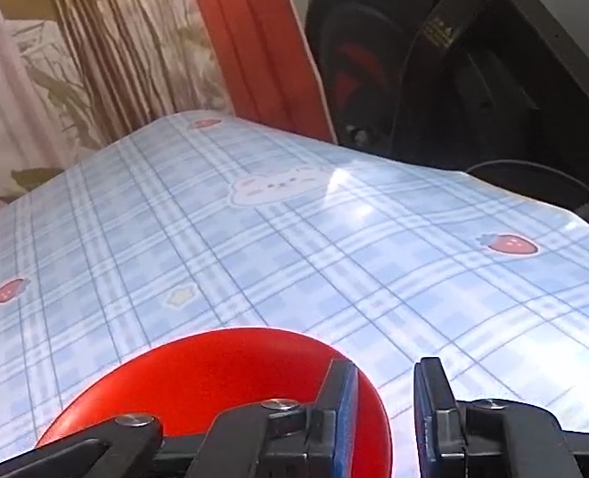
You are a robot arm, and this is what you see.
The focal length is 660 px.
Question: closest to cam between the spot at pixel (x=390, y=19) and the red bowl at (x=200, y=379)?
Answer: red bowl at (x=200, y=379)

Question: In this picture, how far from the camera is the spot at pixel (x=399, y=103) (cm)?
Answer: 73

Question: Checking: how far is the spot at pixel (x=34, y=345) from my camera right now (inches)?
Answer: 13

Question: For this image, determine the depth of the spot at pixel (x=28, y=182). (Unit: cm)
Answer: 67

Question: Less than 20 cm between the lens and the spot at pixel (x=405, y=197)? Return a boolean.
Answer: False

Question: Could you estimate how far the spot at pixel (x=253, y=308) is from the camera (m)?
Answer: 0.31

